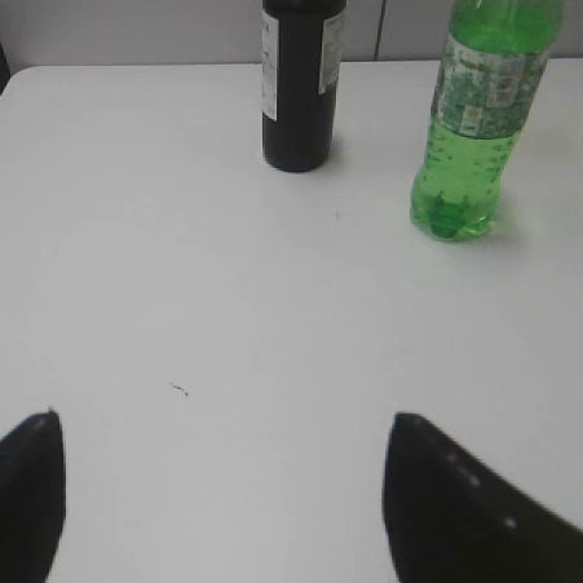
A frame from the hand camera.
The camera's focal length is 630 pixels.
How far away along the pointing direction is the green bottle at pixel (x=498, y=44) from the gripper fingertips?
273 millimeters.

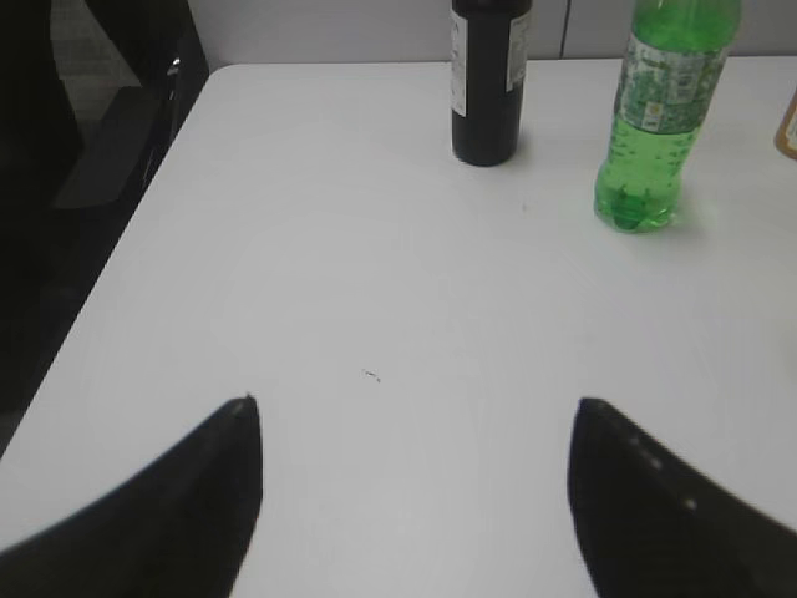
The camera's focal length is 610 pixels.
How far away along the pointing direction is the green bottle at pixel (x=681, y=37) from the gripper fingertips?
273 millimeters.

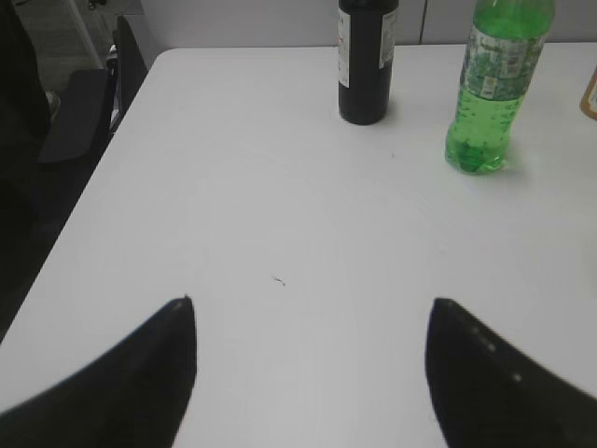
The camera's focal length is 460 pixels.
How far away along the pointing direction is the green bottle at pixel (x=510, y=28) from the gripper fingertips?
273 millimeters.

